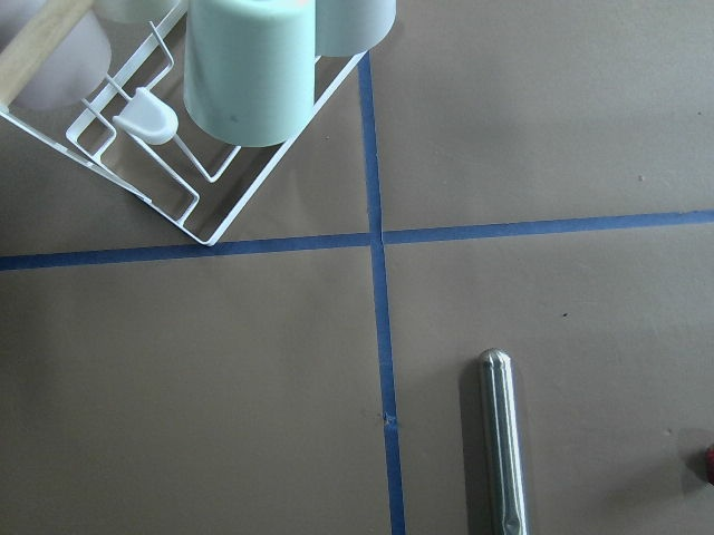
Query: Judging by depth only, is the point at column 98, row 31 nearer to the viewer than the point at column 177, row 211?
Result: yes
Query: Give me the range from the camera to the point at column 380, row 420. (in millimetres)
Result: From where the picture was taken, the point at column 380, row 420 is about 377 millimetres away.
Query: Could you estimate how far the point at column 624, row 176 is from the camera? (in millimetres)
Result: The scene depth at the point at column 624, row 176 is 396 millimetres.
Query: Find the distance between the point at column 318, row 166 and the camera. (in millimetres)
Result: The scene depth at the point at column 318, row 166 is 389 millimetres.
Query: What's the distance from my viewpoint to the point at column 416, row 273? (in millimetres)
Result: By my estimate, the point at column 416, row 273 is 386 millimetres from the camera.
